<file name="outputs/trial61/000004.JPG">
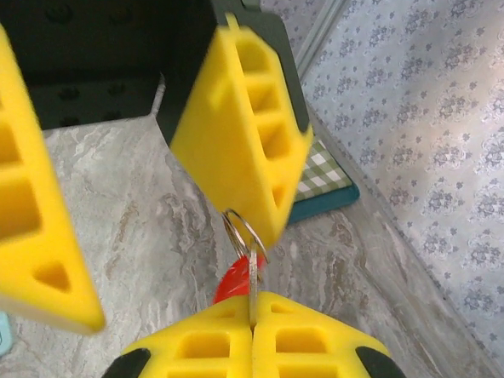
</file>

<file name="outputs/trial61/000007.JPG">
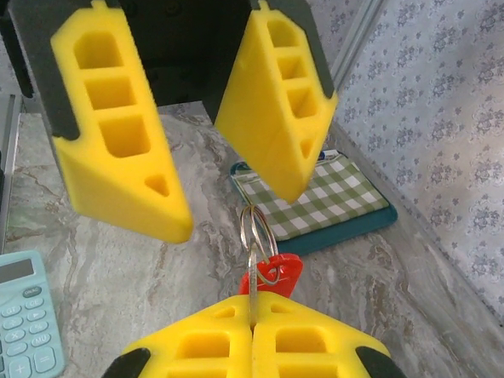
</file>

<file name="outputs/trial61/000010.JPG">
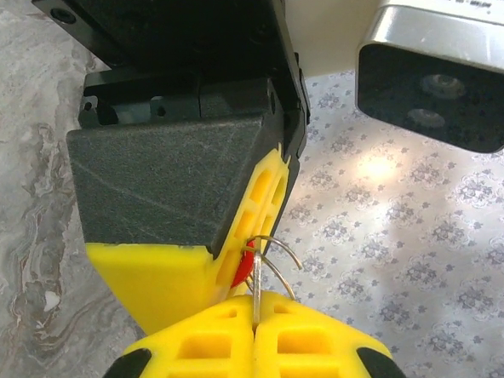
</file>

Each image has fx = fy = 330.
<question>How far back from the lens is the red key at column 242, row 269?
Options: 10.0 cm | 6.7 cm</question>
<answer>10.0 cm</answer>
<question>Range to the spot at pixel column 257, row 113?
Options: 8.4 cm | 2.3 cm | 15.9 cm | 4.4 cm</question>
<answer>8.4 cm</answer>
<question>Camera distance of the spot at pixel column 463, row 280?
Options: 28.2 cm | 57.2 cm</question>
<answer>57.2 cm</answer>
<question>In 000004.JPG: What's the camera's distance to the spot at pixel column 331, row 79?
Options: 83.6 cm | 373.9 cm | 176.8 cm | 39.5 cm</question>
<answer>83.6 cm</answer>
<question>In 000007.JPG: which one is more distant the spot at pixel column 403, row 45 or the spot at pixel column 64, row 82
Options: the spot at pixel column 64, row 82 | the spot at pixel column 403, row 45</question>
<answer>the spot at pixel column 403, row 45</answer>
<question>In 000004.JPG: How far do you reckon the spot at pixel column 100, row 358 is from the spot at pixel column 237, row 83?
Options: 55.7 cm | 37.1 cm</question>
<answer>37.1 cm</answer>
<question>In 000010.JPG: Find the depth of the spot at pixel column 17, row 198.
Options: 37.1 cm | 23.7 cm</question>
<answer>37.1 cm</answer>
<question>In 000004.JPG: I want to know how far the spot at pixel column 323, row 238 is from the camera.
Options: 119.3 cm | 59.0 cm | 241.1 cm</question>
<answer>59.0 cm</answer>
